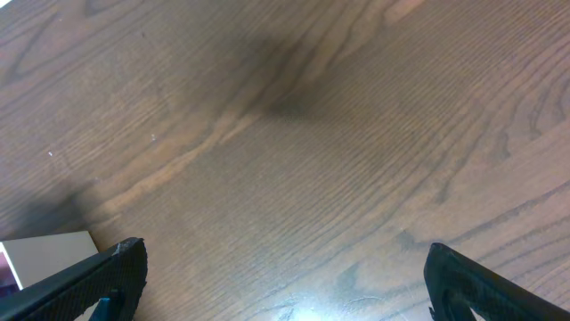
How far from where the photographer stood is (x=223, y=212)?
1.014 ft

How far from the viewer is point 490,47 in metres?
0.30

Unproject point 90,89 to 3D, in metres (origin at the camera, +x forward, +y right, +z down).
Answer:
(0.354, -0.237, -0.086)

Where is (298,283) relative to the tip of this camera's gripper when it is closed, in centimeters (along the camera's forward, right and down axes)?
(19.3, 1.7, 9.0)

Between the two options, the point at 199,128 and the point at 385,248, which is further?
the point at 199,128

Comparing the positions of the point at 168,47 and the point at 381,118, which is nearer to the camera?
the point at 381,118

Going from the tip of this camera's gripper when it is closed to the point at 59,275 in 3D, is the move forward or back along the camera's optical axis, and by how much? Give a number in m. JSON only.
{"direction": "back", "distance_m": 0.024}

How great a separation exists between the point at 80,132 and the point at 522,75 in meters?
0.49

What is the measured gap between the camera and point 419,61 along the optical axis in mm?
304

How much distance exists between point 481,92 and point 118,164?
40.1cm

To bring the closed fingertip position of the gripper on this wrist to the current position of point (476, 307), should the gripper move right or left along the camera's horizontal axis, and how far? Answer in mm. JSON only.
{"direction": "right", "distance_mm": 47}

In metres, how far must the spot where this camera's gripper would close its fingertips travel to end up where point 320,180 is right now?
0.21

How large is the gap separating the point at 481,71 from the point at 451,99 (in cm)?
4.3

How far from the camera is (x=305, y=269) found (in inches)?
11.39

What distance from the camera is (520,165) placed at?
27.6 cm

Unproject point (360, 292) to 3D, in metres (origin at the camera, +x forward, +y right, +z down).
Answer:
(0.280, 0.076, 0.129)

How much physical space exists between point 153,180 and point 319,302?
220mm

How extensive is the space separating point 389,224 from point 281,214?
0.11 metres

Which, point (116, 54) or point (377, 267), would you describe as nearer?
point (377, 267)

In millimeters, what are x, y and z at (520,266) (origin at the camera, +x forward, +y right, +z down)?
(265, 220, 99)

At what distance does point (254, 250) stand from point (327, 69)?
20.9cm

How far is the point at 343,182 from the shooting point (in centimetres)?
29.7

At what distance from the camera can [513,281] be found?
10.38 inches

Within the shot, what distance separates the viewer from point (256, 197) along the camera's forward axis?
12.07 inches

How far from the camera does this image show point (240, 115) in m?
0.32
